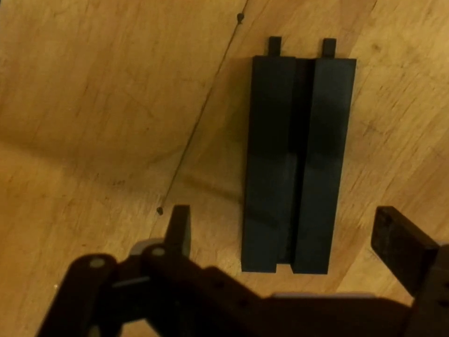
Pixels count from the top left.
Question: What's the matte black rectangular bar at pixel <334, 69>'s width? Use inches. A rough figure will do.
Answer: approx. 1 inch

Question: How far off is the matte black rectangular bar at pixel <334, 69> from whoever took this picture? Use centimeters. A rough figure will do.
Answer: approx. 22 centimeters

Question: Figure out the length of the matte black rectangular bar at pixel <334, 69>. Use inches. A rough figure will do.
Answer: approx. 6 inches

